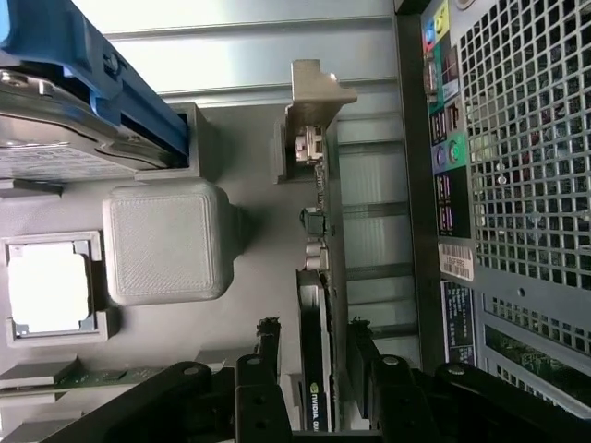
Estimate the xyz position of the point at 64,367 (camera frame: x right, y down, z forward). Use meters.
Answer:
(-0.135, 0.083, 0.210)

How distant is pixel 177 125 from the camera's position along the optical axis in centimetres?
17.0

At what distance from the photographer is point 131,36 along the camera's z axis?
226mm

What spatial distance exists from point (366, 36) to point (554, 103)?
0.139 meters

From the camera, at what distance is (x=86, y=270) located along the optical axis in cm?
20.9

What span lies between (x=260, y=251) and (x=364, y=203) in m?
0.072

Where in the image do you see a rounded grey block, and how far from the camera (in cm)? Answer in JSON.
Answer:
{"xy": [166, 240], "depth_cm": 8.4}

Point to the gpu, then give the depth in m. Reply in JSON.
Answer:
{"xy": [323, 231], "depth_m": 0.154}

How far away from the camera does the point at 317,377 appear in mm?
154

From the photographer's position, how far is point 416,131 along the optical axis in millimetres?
216

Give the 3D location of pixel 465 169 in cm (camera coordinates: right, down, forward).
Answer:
(8.6, -2.8, 18.1)

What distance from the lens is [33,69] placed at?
7.7cm

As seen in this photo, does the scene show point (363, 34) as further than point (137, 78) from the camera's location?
Yes

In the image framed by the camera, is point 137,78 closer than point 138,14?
Yes

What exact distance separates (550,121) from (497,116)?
0.100 feet

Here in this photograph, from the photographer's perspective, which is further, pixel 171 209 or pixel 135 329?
pixel 135 329

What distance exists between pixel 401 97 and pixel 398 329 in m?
0.145

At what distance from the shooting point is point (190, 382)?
0.307 feet

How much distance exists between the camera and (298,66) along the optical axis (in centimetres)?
10.7
